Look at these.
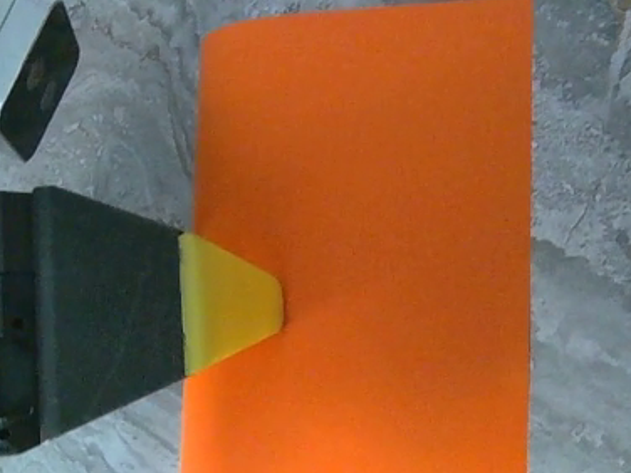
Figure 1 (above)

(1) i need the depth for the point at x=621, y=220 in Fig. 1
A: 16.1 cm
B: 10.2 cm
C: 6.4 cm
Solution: A
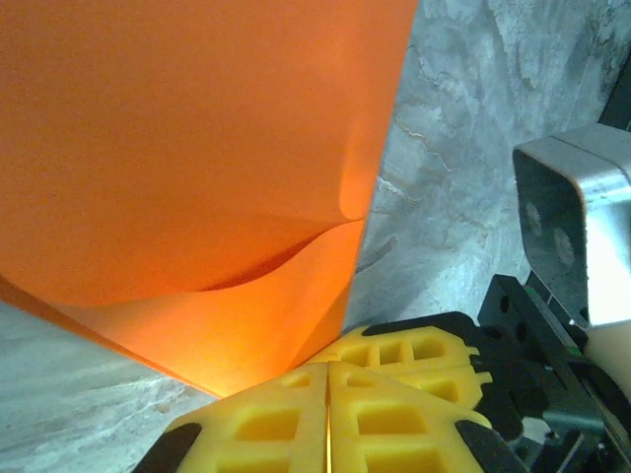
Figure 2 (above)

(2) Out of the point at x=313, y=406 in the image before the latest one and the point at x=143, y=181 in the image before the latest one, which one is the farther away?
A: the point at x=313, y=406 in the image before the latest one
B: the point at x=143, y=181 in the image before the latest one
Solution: B
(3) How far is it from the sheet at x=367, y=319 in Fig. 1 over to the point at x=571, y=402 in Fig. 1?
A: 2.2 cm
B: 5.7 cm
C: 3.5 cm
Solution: B
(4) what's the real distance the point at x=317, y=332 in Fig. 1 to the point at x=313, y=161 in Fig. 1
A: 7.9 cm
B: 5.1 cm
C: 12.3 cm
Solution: B
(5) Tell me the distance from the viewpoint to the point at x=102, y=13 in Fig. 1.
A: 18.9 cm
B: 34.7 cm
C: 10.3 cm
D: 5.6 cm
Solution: B
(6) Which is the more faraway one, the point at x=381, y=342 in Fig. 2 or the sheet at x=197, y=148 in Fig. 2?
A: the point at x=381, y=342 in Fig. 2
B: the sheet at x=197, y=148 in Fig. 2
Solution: A
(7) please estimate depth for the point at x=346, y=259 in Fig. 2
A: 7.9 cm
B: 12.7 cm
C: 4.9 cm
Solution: B
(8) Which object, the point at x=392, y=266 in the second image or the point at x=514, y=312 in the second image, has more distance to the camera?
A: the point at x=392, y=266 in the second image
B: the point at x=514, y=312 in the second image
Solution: A
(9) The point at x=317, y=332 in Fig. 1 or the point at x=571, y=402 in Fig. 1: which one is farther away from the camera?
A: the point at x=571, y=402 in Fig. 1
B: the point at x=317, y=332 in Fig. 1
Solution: B
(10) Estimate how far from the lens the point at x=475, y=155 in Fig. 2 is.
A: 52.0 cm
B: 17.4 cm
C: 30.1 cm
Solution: B
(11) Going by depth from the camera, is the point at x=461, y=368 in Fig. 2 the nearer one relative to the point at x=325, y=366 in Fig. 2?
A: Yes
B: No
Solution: B
